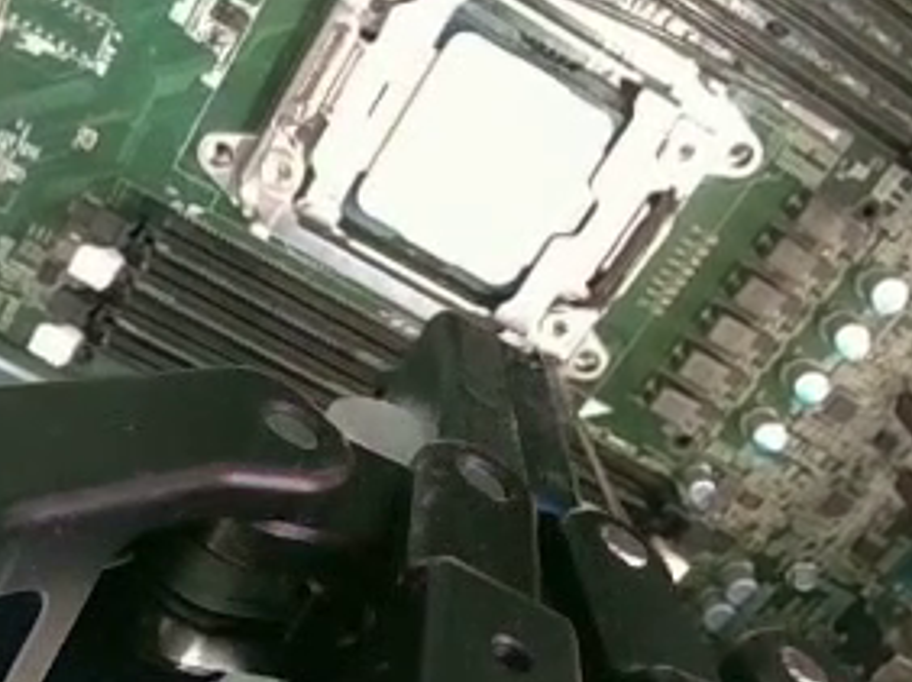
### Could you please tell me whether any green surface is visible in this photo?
Yes, there is a green surface visible in the photo.

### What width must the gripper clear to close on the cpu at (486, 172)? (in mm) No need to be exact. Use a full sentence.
For the cpu at (486, 172), the width is 43mm.

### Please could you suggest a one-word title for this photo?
Motherboard

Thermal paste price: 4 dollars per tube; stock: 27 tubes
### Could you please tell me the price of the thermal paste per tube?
4 dollars per tube

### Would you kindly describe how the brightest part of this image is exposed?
It is overexposed, with the square in the upper middle washed out to nearly pure white.

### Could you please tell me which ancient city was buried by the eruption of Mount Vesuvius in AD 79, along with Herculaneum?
Pompeii was buried by that eruption along with Herculaneum.

